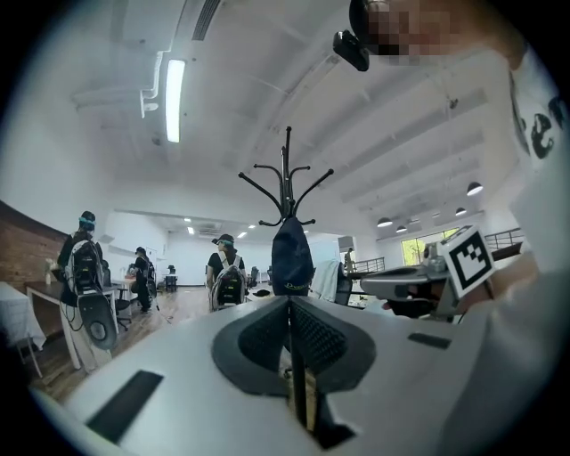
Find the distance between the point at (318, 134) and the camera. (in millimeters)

2416

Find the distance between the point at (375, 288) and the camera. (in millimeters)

172

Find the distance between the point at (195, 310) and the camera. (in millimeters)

2864

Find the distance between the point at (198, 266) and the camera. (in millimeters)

5225

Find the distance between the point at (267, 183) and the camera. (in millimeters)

3638

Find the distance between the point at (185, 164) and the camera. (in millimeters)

2483

